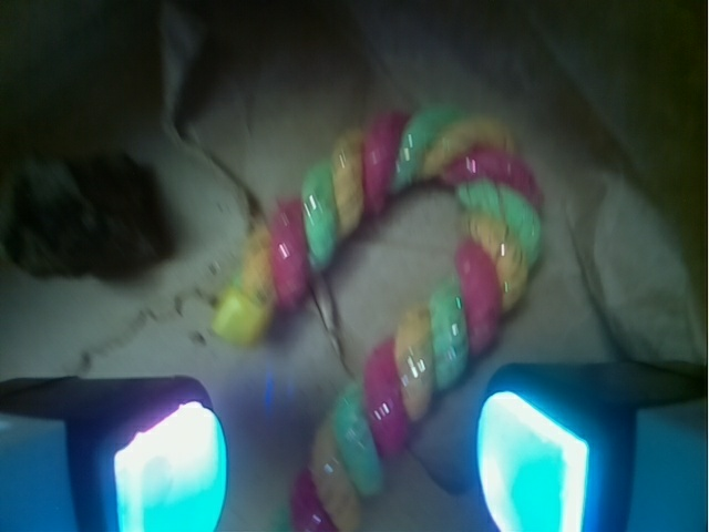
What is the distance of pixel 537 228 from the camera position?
0.080 metres

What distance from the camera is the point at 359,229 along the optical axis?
10.0cm

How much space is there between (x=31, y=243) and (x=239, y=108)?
60 millimetres

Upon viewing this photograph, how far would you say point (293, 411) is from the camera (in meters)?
0.097

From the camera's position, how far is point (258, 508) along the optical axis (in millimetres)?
92

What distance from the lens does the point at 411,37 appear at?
0.088 m

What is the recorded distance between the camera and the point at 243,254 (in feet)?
0.341

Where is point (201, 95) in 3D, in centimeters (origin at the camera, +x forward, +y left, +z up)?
(9.5, 3.6, 4.6)

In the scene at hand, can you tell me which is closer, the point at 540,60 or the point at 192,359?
the point at 540,60

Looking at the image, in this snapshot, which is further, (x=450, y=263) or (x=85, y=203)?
(x=450, y=263)

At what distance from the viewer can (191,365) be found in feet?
0.330

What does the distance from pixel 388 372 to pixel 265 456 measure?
41 millimetres

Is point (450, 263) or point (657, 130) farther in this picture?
point (450, 263)

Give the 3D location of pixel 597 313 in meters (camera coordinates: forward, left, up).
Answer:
(0.090, -0.067, -0.011)

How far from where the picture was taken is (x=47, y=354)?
10.2cm

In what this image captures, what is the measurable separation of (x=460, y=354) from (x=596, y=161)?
54mm

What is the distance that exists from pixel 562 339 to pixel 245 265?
0.082m

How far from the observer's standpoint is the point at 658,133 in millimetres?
66

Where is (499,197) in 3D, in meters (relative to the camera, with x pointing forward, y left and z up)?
(0.083, -0.037, 0.017)

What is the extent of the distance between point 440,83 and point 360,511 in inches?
4.30
